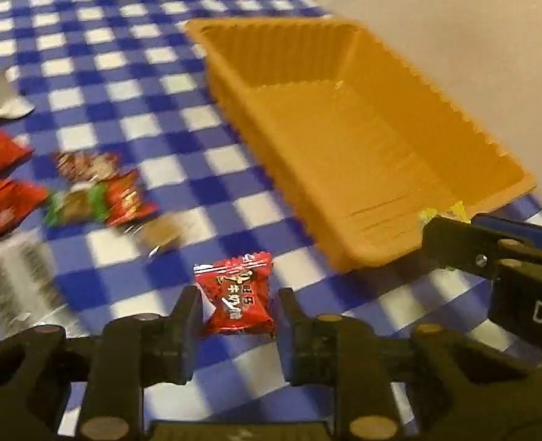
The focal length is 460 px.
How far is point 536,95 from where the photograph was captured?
1.341 ft

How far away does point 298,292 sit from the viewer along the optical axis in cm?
29.6

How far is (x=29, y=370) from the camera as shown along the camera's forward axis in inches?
2.89

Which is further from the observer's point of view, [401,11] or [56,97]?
[401,11]

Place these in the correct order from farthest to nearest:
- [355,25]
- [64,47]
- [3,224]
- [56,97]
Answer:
[355,25] → [64,47] → [56,97] → [3,224]

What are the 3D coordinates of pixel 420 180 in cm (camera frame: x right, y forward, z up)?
(13.9, 40.7, 3.6)

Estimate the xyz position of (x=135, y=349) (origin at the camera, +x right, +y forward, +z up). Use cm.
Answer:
(-2.7, 8.7, -2.6)

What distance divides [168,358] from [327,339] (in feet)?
0.118

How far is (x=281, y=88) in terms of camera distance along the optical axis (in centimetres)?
45.1

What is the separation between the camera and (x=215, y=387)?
0.786 feet

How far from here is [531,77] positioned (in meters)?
0.406

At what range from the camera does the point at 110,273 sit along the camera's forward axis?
0.883ft

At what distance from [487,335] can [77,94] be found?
39.3 centimetres

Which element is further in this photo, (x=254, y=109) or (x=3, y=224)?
(x=254, y=109)

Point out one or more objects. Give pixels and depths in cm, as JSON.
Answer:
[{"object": "red candy", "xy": [234, 298], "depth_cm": 15.3}]

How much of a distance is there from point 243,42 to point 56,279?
27.2cm

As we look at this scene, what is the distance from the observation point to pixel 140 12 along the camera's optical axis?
0.498 metres

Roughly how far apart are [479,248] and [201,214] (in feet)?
0.670
